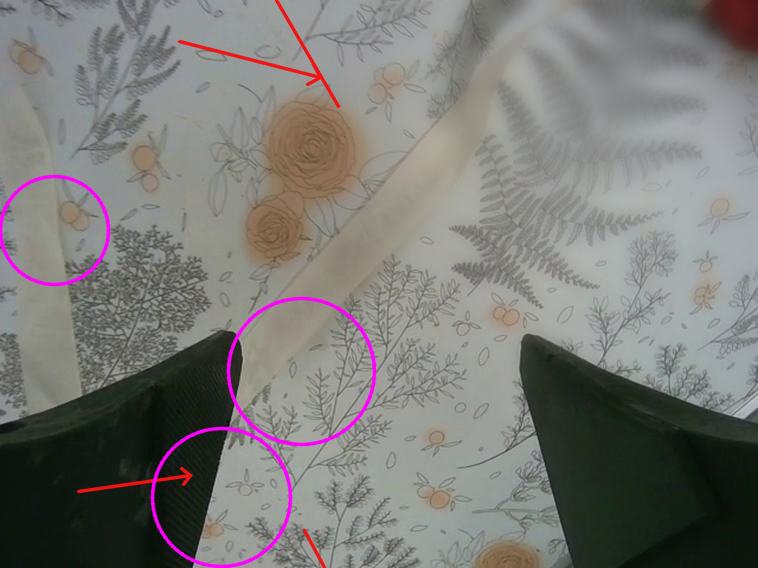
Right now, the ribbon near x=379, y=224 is 3.3 in from the gripper tips.
